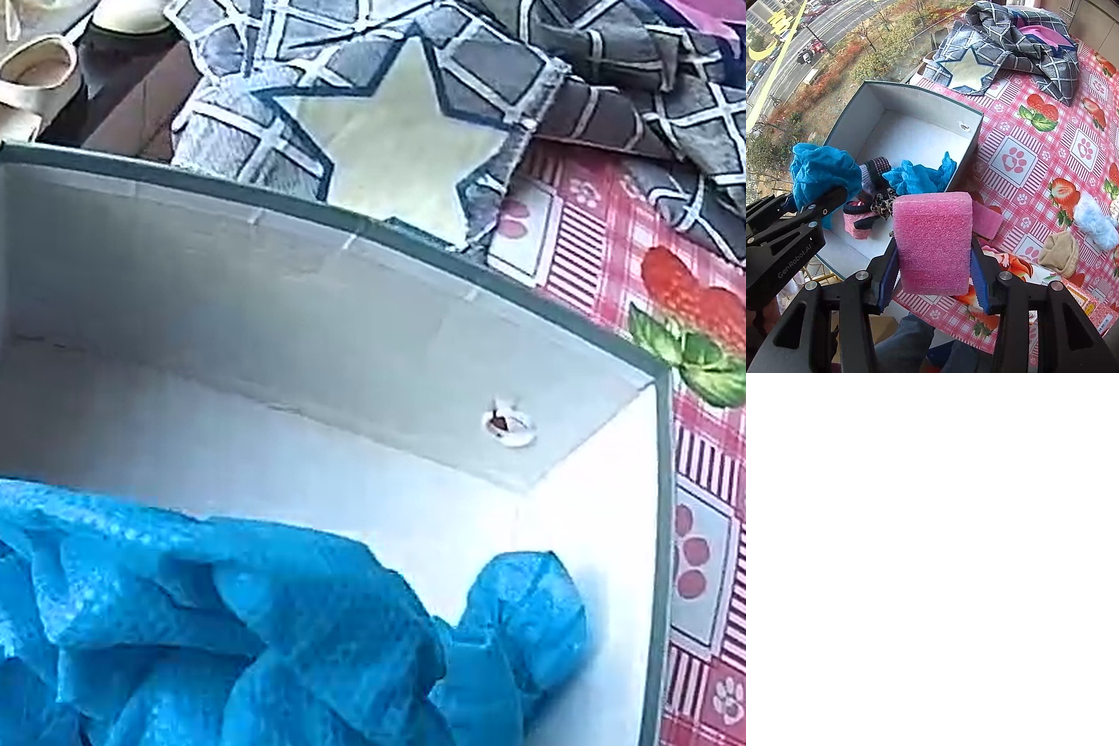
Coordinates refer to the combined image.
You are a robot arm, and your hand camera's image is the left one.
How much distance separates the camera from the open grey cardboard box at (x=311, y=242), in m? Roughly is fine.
0.24 m
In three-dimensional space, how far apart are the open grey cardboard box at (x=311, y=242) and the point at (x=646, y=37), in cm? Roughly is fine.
27 cm
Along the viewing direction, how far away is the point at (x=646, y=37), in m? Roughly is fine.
0.41 m
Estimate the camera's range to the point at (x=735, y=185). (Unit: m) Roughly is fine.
0.43 m
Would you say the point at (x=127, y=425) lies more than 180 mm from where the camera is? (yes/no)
yes
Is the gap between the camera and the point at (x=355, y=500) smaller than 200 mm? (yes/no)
no
